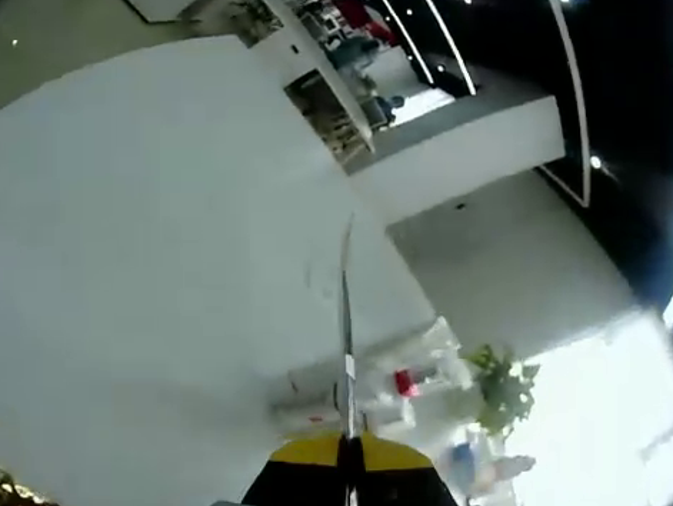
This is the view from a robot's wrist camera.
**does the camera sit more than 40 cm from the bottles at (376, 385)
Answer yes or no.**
No

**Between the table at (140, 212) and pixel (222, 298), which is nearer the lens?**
The table at (140, 212)

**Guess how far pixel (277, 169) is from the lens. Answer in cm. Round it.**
53 cm

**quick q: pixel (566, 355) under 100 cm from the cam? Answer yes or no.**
No

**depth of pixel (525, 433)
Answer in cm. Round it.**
168 cm

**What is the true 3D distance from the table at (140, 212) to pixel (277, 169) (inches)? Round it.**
13 in

